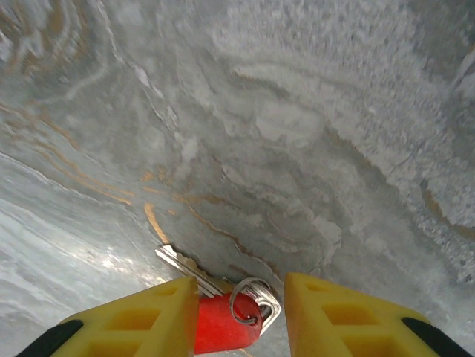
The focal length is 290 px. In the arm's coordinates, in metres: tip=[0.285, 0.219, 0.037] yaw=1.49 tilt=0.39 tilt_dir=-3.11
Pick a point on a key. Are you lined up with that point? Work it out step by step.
Key: pixel (223, 326)
Where the gripper would land: (243, 267)
Gap right in the image ≈ -0.007 m
Gap up in the image ≈ -0.020 m
Image right, in the arm's axes = (cos(yaw), sin(yaw)) = (cos(1.49), sin(1.49)) = (0.081, 0.997)
Image up, in the arm's axes = (-sin(yaw), cos(yaw)) = (-0.997, 0.081)
Move = gap right · image right + gap up · image up = -0.007 · (0.081, 0.997) + (-0.020) · (-0.997, 0.081) = (0.019, -0.009) m
Target = tip + move = (0.285, 0.219) + (0.019, -0.009) = (0.304, 0.210) m
Length of the move = √(0.019² + (-0.009)²) = 0.021 m
Lined up (within 0.02 m)? 0.021 ≥ 0.02, so no
